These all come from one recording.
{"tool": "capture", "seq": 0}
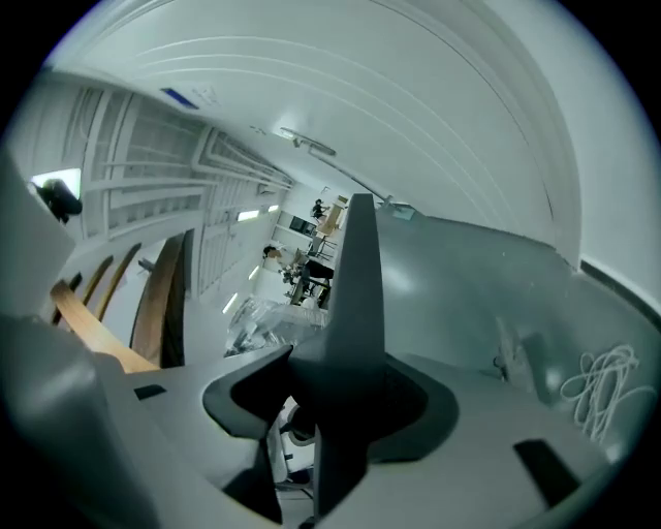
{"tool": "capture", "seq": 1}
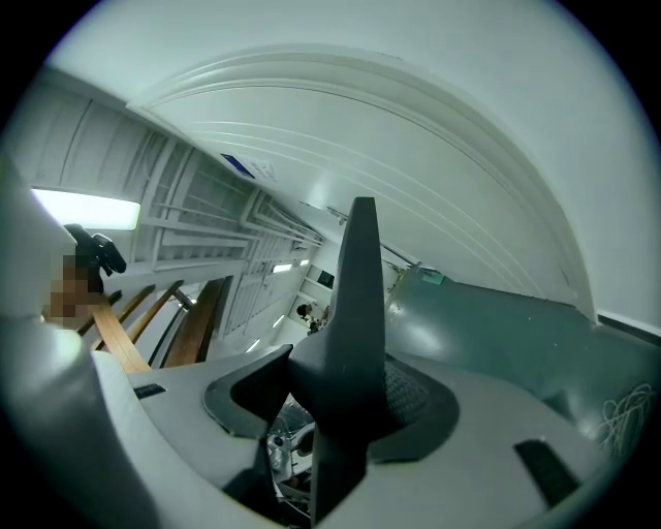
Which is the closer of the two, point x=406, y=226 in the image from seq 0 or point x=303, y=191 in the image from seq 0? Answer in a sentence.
Of the two, point x=406, y=226 in the image from seq 0 and point x=303, y=191 in the image from seq 0, the one nearest the camera is point x=406, y=226 in the image from seq 0.
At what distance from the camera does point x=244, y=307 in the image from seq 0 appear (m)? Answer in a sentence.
Point x=244, y=307 in the image from seq 0 appears at a camera distance of 1.20 m.
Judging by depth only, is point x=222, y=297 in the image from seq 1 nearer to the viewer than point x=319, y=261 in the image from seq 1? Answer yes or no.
yes
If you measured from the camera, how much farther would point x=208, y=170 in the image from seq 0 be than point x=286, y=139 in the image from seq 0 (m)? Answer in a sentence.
Subtracting the depth of point x=286, y=139 in the image from seq 0 from that of point x=208, y=170 in the image from seq 0 gives 0.48 m.
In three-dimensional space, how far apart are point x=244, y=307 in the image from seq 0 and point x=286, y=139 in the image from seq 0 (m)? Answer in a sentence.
In the real scene, point x=244, y=307 in the image from seq 0 and point x=286, y=139 in the image from seq 0 are separated by 1.39 m, point to point.
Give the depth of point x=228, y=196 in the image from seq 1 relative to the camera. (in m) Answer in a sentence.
The estimated depth of point x=228, y=196 in the image from seq 1 from the camera is 1.67 m.
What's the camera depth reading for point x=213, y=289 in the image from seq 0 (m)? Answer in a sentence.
Point x=213, y=289 in the image from seq 0 is at a depth of 3.30 m.
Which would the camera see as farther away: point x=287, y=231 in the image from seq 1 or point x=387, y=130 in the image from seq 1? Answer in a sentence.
From the camera's viewpoint, the farther of point x=287, y=231 in the image from seq 1 and point x=387, y=130 in the image from seq 1 is point x=287, y=231 in the image from seq 1.
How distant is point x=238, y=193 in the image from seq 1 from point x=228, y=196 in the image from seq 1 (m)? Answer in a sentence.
From point x=228, y=196 in the image from seq 1 to point x=238, y=193 in the image from seq 1 it is 0.14 m.
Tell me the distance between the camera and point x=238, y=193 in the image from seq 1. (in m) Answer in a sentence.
The depth of point x=238, y=193 in the image from seq 1 is 1.76 m.
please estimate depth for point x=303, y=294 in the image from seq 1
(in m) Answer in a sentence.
The distance from the camera to point x=303, y=294 in the image from seq 1 comes out to 6.50 m.
